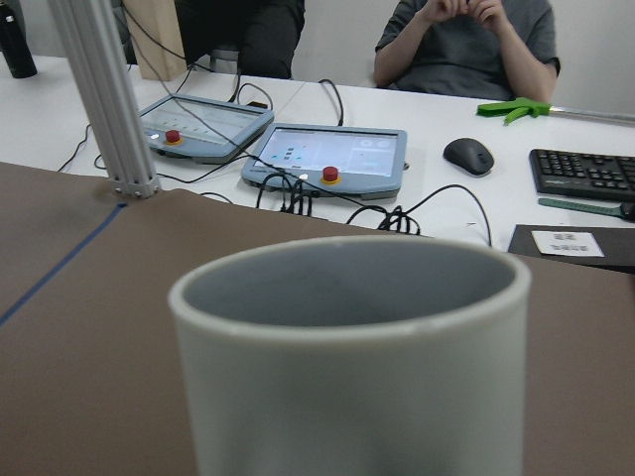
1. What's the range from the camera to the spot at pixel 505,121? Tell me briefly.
Roughly 103.3 centimeters.
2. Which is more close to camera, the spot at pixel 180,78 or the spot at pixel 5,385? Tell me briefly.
The spot at pixel 5,385, by the look of it.
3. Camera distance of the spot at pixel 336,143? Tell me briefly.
About 92.7 centimeters.
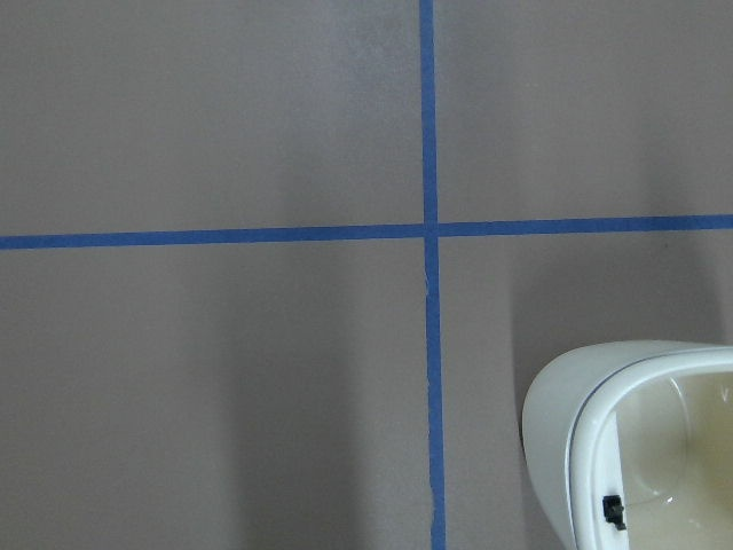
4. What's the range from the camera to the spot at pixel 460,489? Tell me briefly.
Roughly 36.9 centimeters.
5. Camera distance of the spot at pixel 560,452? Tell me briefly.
About 25.5 centimeters.
